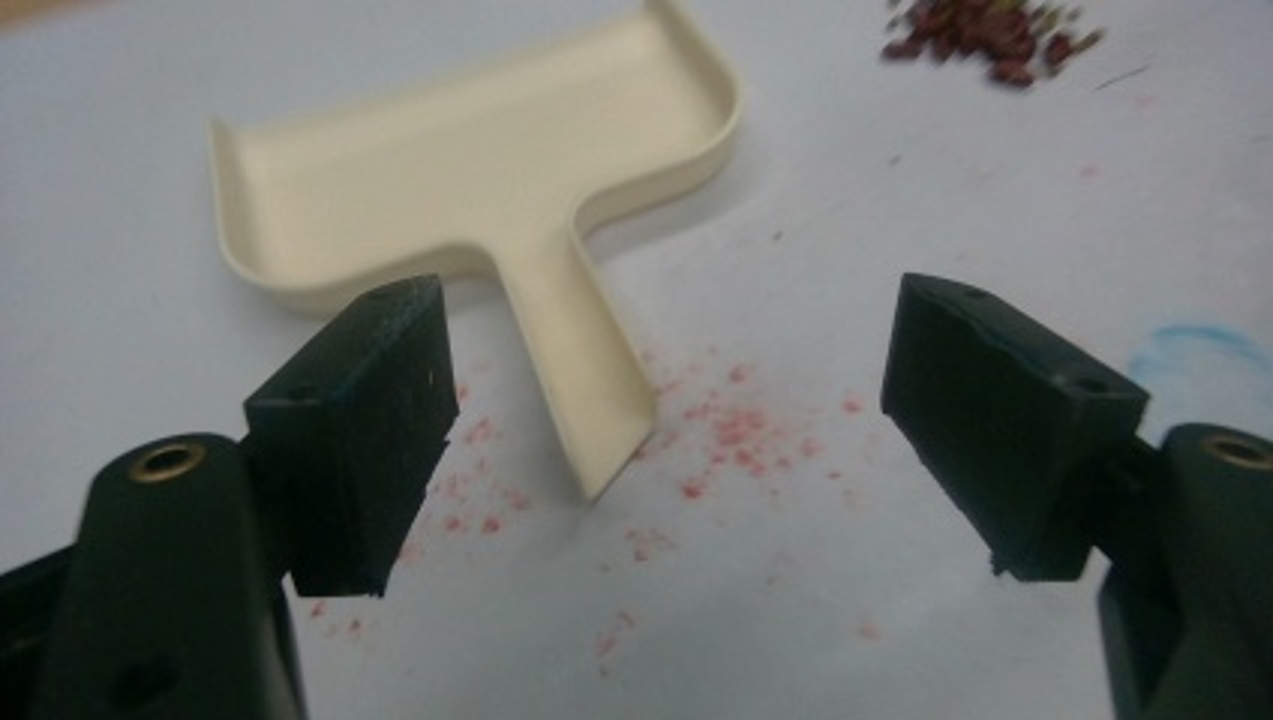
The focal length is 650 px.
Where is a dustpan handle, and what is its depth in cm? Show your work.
Position in the image: (598, 394)
Opposite edges: (541, 379), (629, 347)
Apparent span = √((629 − 541)² + (379 − 347)²) = 94 px
Physical span ≈ 2.8 cm
Depth = focal length × physical span / apparent span = 650 × 2.8 / 94 = 19.4 cm
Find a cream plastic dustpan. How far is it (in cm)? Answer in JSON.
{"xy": [451, 178], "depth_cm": 23.8}
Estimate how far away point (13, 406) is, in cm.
20.3
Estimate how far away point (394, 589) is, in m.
0.166
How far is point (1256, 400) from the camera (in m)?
0.177
